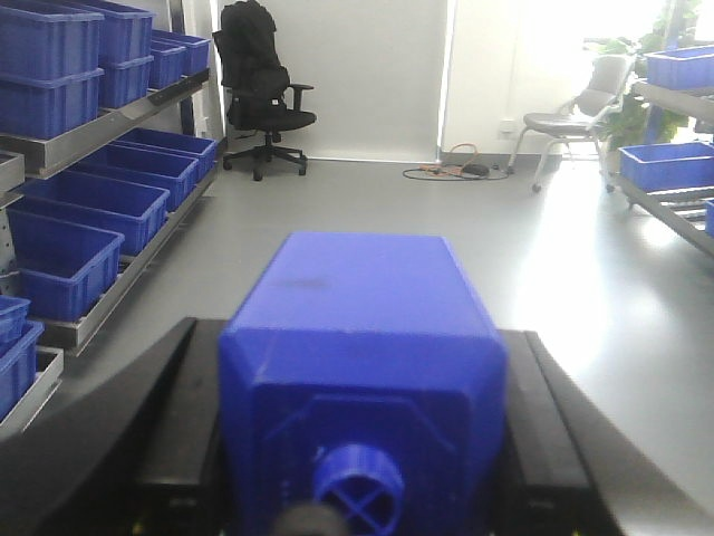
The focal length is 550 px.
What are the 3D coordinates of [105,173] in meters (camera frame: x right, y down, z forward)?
(-1.022, -0.299, 2.376)

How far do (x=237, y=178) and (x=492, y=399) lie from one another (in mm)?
3710

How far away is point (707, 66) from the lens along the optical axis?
261.6cm

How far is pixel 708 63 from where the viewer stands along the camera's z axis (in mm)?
2609

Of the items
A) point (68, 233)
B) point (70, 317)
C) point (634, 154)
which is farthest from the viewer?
point (634, 154)

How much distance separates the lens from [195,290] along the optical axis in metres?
2.239

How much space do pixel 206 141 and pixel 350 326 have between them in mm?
3068

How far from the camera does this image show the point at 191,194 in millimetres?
2679

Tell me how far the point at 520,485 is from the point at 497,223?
3056 millimetres

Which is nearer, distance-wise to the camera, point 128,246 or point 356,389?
point 356,389

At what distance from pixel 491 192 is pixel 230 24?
2.011m

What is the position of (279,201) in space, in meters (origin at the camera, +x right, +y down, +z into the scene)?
(-0.382, -0.248, 3.264)

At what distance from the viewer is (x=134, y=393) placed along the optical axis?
82mm

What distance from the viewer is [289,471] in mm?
78

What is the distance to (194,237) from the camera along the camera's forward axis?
9.029 feet

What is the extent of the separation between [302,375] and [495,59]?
4059 millimetres

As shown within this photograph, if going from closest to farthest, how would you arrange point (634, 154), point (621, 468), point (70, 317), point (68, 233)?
point (621, 468)
point (70, 317)
point (68, 233)
point (634, 154)

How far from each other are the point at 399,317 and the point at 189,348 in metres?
0.040

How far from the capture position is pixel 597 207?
3.291 meters

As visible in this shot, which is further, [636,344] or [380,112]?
[380,112]

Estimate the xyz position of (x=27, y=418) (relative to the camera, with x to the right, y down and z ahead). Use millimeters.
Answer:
(-748, 414, 1311)

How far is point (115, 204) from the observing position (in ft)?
7.270

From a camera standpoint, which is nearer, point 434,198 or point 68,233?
point 68,233
